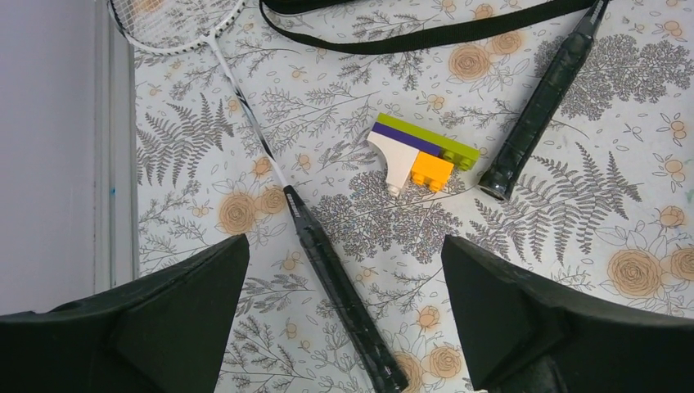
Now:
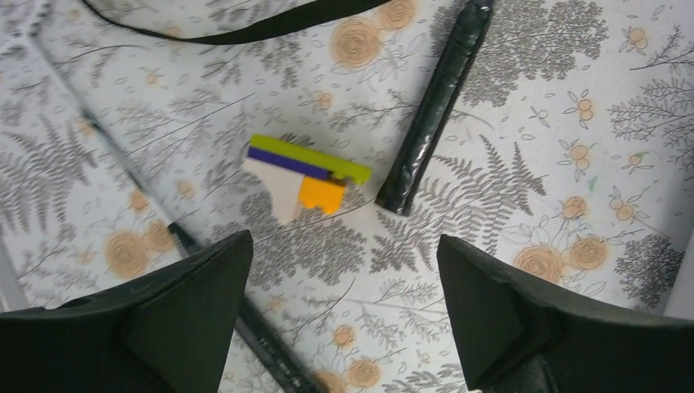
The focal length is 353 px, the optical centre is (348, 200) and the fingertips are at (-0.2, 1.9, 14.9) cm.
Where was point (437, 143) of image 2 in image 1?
[536, 143]
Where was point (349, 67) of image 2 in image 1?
[462, 79]
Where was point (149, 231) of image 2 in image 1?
[263, 194]
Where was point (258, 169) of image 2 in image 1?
[379, 141]
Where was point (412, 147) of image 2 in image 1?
[518, 139]
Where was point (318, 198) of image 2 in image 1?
[430, 171]
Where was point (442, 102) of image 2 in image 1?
[547, 105]
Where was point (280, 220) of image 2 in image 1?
[390, 188]
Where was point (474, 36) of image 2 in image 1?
[577, 56]
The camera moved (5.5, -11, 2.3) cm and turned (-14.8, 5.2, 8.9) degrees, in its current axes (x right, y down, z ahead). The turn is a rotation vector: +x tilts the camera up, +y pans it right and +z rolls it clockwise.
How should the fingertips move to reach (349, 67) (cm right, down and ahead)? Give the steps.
In image 1: (462, 79)
Lens distortion: small
With the camera's turn undone = (462, 79) rotated by (14.8, -5.2, -8.9) degrees = (411, -47)
Disparity in y = -47 − 67 = -114 px
Pixels from centre = -47 − 200 = -247 px
Depth = (focal length × move down − pixels from centre × move ahead) ÷ disparity = (353 × (-11) − (-247) × 2.3) ÷ (-114) = (-3883 − (-568.1)) ÷ (-114) = -3314.9 ÷ (-114) = 29.1 cm
Right of the camera = (x − centre x) × depth ÷ focal length = (349 − 348) × 29.1 ÷ 353 = 0.1 cm
Down from the camera = (y − centre y) × depth ÷ focal length = (67 − 200) × 29.1 ÷ 353 = -11.0 cm
Offset = (right, down, depth) − fingertips = (0.1, -11.0, 29.1) − (-0.2, 1.9, 14.9) = (0.3, -12.9, 14.2) cm
Would the fingertips close on that exact spot? no
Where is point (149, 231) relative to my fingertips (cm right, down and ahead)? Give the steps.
In image 1: (263, 194)
Lens distortion: small
With the camera's turn undone = (263, 194) rotated by (14.8, -5.2, -8.9) degrees = (217, 116)
Disparity in y = 116 − 231 = -115 px
Pixels from centre = 116 − 200 = -84 px
Depth = (focal length × move down − pixels from centre × move ahead) ÷ disparity = (353 × (-11) − (-84) × 2.3) ÷ (-115) = (-3883 − (-193.2)) ÷ (-115) = -3689.8 ÷ (-115) = 32.1 cm
Right of the camera ≈ -18.3 cm
Down from the camera ≈ 2.8 cm
Offset = (right, down, depth) − fingertips = (-18.3, 2.8, 32.1) − (-0.2, 1.9, 14.9) = (-18.1, 0.9, 17.2) cm
Would the fingertips close on that exact spot? no
